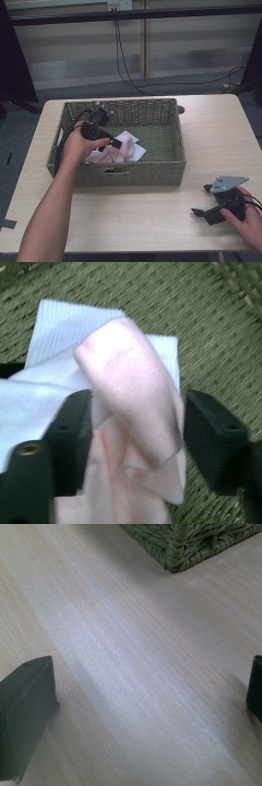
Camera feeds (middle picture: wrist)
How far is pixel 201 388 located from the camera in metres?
0.212

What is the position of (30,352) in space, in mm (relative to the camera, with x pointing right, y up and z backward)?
(-74, 30, -171)

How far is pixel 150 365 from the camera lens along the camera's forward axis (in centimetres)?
9.6

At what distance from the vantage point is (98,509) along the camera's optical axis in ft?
0.374

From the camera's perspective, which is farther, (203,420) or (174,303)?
(174,303)

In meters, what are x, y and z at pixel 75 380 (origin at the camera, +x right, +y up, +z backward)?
(-0.035, 0.008, -0.150)

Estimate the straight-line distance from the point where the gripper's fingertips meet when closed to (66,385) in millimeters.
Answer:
56

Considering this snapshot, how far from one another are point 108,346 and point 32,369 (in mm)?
71

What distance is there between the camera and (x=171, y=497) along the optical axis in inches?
3.80

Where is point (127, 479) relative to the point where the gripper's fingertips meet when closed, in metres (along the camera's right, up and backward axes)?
(-0.004, -0.037, -0.007)

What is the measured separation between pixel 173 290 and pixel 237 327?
7.3cm

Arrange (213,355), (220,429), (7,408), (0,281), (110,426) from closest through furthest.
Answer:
1. (220,429)
2. (110,426)
3. (7,408)
4. (0,281)
5. (213,355)

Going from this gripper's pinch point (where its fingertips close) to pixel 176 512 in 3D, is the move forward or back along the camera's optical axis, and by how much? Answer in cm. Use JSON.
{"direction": "forward", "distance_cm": 6.6}

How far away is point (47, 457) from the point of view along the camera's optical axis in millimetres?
64

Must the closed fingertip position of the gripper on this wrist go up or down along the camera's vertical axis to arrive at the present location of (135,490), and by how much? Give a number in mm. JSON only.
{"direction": "down", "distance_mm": 43}

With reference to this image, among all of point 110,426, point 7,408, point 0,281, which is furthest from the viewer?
point 0,281

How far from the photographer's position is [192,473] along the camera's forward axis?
19.0cm

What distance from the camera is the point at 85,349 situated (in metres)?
0.107

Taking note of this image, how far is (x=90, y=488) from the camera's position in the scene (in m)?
0.115

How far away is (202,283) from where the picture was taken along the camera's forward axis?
0.241m

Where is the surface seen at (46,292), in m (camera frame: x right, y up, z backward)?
(-0.071, 0.084, -0.195)

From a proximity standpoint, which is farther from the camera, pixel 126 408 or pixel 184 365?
pixel 184 365

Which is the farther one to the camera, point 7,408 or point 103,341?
point 7,408

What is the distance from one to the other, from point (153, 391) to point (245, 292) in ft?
0.676

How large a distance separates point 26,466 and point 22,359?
137mm

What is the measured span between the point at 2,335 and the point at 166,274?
0.529ft

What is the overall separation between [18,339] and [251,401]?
20.8cm
